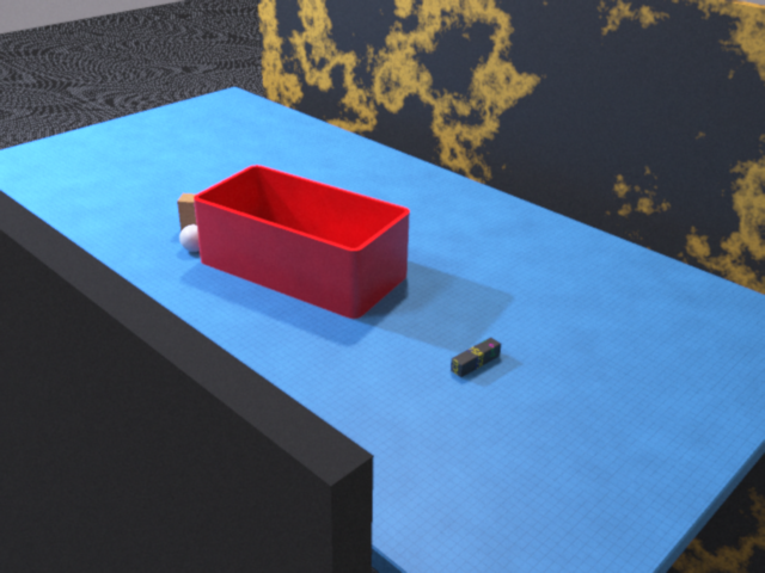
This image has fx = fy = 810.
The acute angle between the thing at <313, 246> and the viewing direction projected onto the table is 59°.
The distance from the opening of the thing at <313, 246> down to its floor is 9.9 cm.
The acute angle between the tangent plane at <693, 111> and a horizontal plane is 90°.
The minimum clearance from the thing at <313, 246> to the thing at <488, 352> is 15.9 cm.
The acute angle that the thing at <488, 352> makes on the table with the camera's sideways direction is 40°.
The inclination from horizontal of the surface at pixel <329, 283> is 90°.
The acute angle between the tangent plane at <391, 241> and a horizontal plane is 90°.
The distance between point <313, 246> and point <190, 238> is 24.1 cm.
